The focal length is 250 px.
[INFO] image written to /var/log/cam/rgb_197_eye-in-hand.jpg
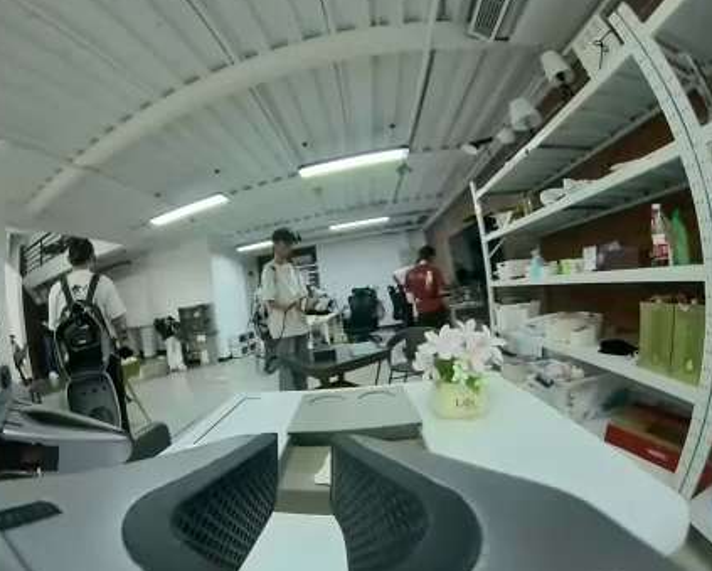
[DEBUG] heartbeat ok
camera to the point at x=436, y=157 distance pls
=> 369 centimetres.
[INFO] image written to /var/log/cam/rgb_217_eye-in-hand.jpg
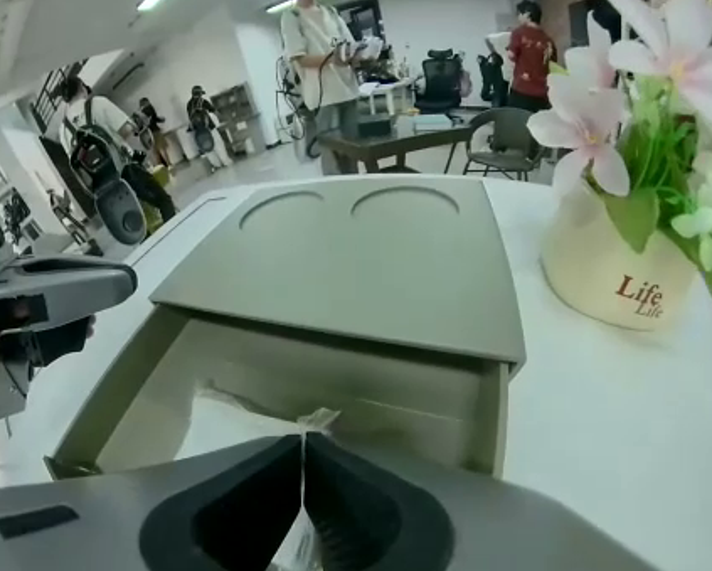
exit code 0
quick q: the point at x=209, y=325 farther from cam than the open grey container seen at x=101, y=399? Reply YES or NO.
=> YES.
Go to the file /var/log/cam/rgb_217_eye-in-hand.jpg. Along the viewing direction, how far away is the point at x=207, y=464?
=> 6 centimetres.
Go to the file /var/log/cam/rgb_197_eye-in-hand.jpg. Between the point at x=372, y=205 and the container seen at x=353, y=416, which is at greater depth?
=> The point at x=372, y=205.
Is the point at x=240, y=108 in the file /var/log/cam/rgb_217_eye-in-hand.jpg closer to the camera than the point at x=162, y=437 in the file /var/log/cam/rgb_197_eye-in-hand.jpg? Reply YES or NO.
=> NO.
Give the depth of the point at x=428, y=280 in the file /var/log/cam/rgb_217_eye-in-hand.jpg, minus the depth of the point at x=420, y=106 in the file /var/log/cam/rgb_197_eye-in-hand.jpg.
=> -223 centimetres.
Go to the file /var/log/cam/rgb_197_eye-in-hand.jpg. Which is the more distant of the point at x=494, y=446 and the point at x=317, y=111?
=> The point at x=317, y=111.
